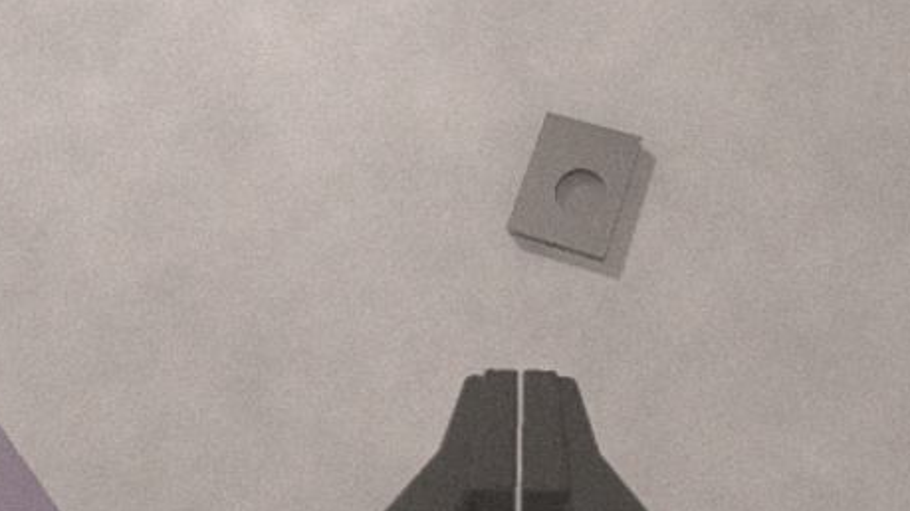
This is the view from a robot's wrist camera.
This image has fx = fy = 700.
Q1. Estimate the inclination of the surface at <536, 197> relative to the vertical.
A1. Around 90 degrees

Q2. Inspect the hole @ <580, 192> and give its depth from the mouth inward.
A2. Around 0.8 centimeters

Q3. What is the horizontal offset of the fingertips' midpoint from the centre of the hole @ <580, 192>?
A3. Around 10.6 centimeters

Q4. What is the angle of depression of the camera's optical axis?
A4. Around 73 degrees

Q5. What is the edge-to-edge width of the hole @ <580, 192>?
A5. Around 2.5 centimeters

